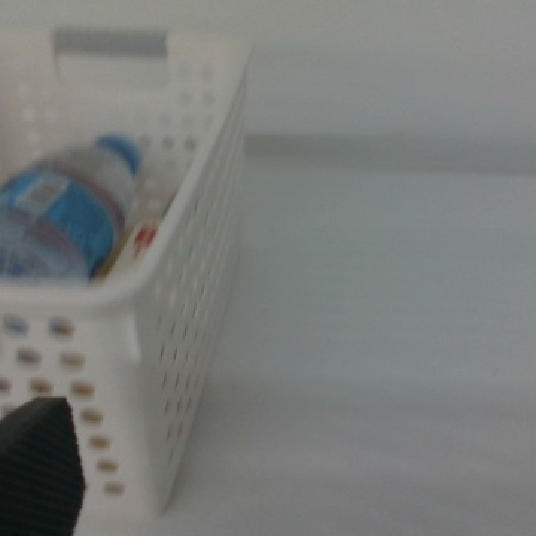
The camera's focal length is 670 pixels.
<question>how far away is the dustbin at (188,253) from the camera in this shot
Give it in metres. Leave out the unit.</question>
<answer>0.294</answer>
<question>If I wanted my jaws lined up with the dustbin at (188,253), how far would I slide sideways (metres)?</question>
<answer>left 0.059</answer>
